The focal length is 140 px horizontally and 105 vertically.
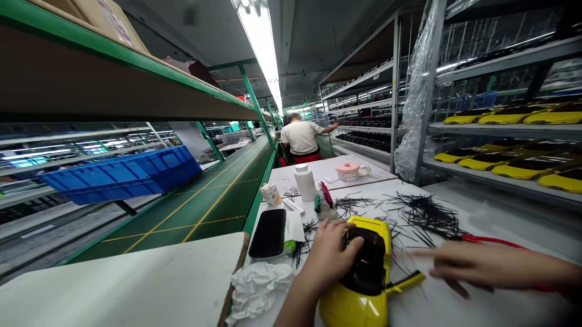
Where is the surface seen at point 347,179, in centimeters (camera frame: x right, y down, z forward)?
(22.9, 9.6, 65.0)

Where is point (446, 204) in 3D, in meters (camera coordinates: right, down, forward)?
(0.437, 0.161, 0.421)

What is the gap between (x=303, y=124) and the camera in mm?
1803

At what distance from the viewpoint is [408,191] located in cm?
50.6

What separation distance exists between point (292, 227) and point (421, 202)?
16.04 inches

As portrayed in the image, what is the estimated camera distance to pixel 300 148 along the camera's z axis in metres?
1.80

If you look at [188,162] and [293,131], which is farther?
[293,131]

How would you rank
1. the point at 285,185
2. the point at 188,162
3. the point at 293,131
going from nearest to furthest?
the point at 285,185, the point at 188,162, the point at 293,131

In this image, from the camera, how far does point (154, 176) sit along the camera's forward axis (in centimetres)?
95.8

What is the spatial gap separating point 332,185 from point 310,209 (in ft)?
0.69

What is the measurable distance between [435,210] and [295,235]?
40.2cm

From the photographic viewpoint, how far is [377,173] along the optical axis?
0.69 metres

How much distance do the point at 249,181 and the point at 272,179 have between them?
148 millimetres

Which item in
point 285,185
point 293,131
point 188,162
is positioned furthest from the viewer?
point 293,131

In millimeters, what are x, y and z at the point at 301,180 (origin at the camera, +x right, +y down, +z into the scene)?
(15, 83, 515)

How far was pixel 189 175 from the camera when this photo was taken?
123.5cm

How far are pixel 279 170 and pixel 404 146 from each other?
31.54 inches

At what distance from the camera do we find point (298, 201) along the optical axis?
0.56 meters

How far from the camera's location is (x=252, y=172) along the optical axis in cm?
106.7

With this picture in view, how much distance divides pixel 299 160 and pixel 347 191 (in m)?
1.28

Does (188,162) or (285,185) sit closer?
(285,185)

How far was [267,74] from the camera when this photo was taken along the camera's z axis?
1.44 meters
